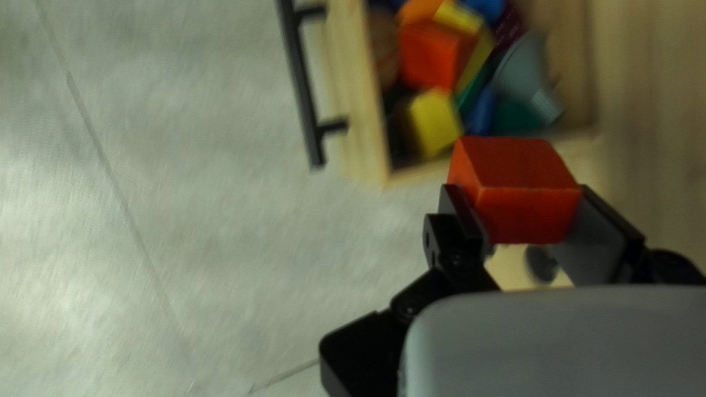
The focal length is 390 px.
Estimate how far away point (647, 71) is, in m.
0.229
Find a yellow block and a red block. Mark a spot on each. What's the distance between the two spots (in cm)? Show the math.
Yellow block: at (435, 120), depth ≈ 31.1 cm
Red block: at (513, 176), depth ≈ 14.3 cm
Difference in the image plane ≈ 5.5 cm
Depth difference = 31.1 - 14.3 = 16.8 cm
Total distance = √(difference in the image plane² + depth difference²) = √(5.5² + 16.8²) = 17.7 cm
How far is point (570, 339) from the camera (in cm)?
7.0
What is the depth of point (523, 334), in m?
0.071
